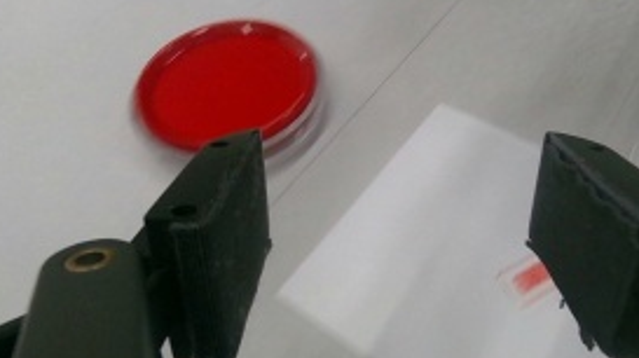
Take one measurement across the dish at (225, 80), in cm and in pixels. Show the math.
Physical size ≈ 7.4 cm
Opposite edges: (135, 92), (317, 76)
Size in the image = √((317 - 135)² + (92 - 76)²) = 183 px
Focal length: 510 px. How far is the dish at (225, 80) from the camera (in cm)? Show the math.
Depth = focal length × physical size / size in the image = 510 × 7.4 / 183 = 20.6 cm
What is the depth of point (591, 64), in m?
0.22
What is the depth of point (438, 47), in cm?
23.4
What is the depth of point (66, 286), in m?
0.07
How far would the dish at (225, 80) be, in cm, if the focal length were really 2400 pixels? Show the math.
Depth = focal length × physical size / size in the image = 2400 × 7.4 / 183 = 97.0 cm
